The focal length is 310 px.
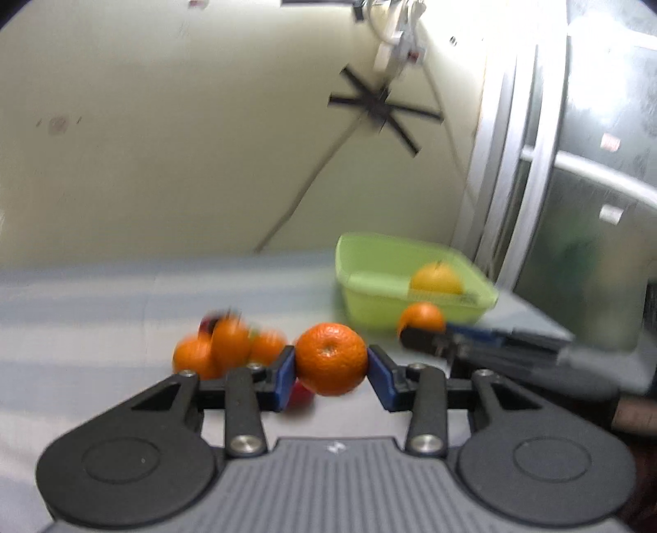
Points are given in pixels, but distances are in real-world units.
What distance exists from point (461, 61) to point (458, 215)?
1.137ft

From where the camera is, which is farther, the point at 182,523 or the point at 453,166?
the point at 453,166

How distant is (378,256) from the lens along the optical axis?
432 millimetres

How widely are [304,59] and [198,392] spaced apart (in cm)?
46.3

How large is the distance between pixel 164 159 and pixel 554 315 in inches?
27.90

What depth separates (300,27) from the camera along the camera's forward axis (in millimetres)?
336

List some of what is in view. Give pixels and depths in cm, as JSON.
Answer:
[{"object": "striped cloth", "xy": [102, 311], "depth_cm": 26.3}, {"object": "dimpled mandarin", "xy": [330, 358], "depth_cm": 12.6}]

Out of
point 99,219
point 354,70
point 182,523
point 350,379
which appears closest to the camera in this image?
point 182,523

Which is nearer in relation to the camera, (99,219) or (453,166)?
(99,219)

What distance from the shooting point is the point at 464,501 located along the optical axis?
1.63 inches

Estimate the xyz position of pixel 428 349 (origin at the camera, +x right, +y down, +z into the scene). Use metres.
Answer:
(0.059, 0.043, 0.184)

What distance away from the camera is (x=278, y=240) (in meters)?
0.50

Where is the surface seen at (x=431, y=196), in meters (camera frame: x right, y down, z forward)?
(0.194, -0.174, 0.584)

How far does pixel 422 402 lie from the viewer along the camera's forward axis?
3.08 inches

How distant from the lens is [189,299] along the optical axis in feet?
1.05

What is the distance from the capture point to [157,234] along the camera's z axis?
40.1cm

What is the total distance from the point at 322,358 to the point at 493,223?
60.8 cm

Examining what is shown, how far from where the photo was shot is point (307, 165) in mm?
455
